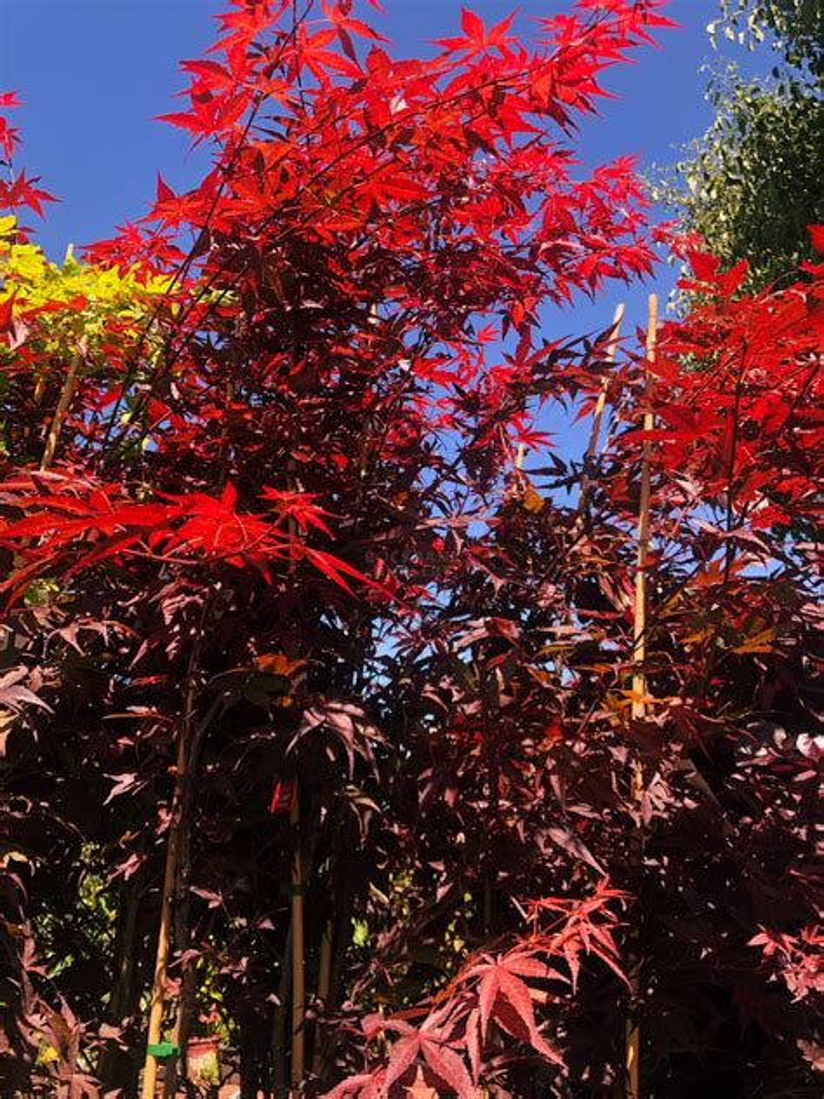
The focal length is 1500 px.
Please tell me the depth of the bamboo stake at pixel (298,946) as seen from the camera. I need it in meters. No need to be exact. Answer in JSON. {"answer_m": 1.9}
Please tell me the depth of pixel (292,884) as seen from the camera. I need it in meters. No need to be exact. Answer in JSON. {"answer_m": 1.9}
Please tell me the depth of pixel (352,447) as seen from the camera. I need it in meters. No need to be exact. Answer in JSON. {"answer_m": 2.1}
